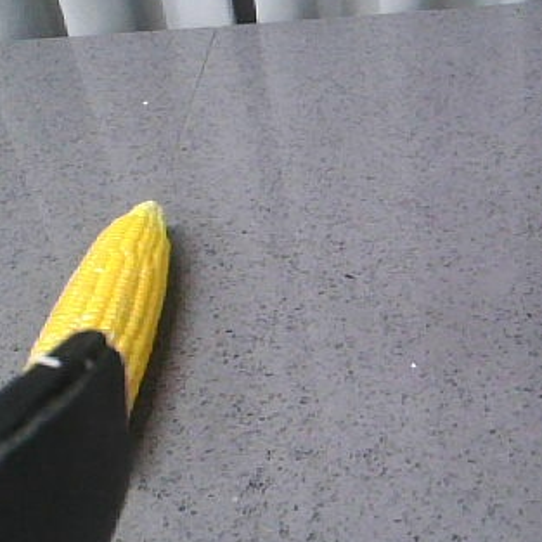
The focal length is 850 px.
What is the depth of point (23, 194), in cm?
56.3
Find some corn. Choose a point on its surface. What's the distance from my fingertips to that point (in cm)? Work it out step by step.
Where the fingertips would meet: at (390, 385), depth ≈ 11.7 cm
Corn: at (115, 293), depth ≈ 40.4 cm
Ahead = object depth - fingertip depth = 40.4 - 11.7 = 28.7 cm
Right of the fingertips ≈ -12.3 cm
Down from the fingertips ≈ 3.5 cm
Straight-line distance = sqrt(ahead^2 + right^2 + down^2) = sqrt(28.7^2 + (-12.3)^2 + 3.5^2) = 31.4 cm
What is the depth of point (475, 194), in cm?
52.6
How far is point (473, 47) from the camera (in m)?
0.702
